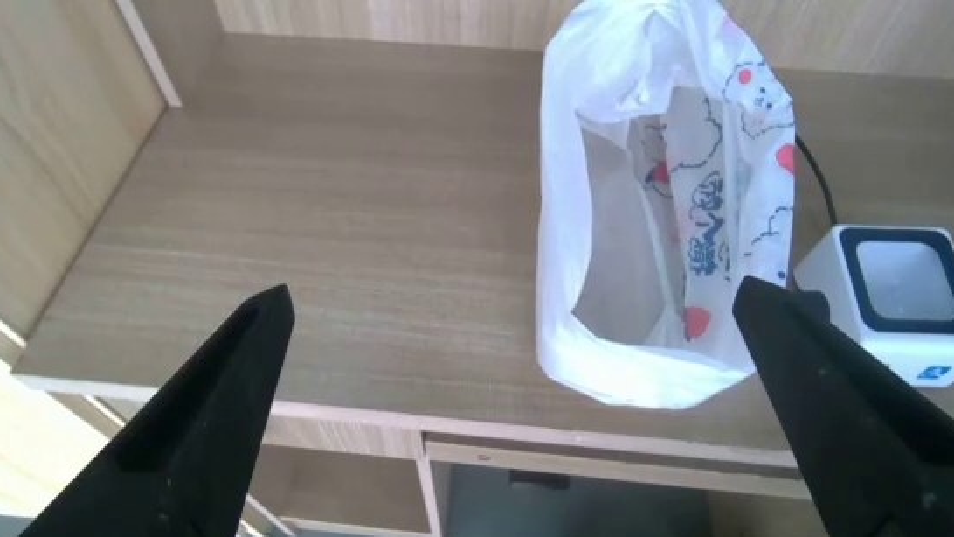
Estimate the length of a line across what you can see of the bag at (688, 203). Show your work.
Actual size ≈ 17.8 cm
Edge pixels: (542, 201), (792, 206)
Size in the image = √((792 − 542)² + (206 − 201)²) = 250 px
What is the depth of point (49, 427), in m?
0.585
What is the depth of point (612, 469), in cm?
53.7
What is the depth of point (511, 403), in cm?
42.9
